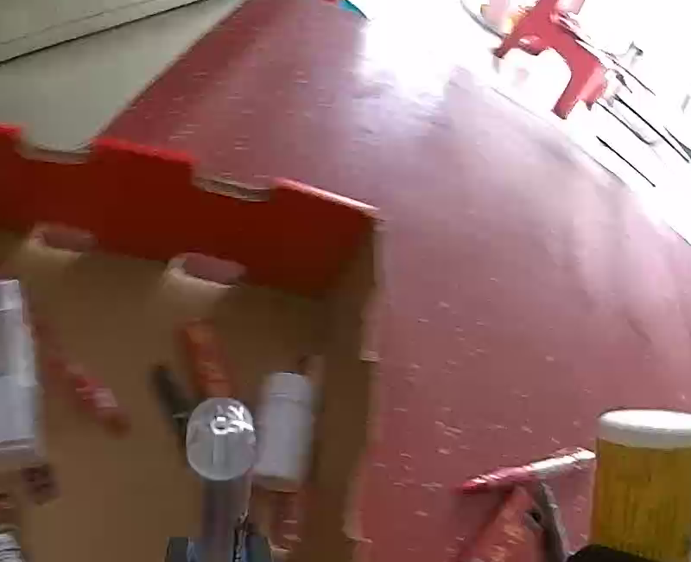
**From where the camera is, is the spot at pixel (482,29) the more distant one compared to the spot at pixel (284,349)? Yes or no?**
Yes

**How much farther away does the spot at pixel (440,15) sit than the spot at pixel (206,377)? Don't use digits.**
One thousand seven hundred thirty-five millimetres

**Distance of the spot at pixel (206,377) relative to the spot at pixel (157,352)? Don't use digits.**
Thirty-two millimetres

